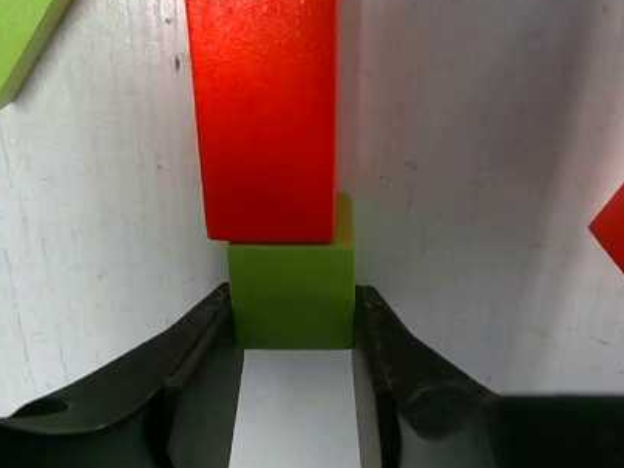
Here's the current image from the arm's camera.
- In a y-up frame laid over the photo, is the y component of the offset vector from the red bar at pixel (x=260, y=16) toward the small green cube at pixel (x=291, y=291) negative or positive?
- negative
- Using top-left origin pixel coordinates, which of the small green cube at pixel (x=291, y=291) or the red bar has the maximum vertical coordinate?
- the small green cube
